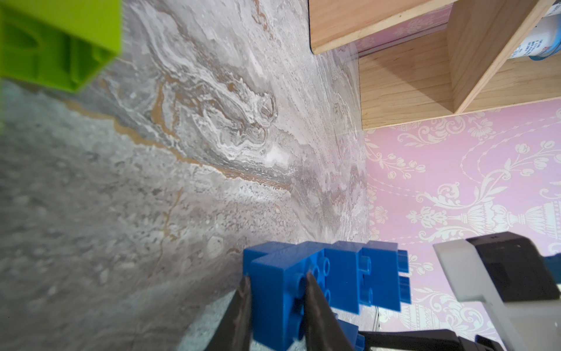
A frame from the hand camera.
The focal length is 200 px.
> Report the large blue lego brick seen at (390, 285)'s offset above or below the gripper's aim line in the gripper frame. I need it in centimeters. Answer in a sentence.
Go 2.0 centimetres down.
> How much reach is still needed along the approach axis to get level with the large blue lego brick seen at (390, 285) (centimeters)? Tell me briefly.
About 1.2 centimetres.
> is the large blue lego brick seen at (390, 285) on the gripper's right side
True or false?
true
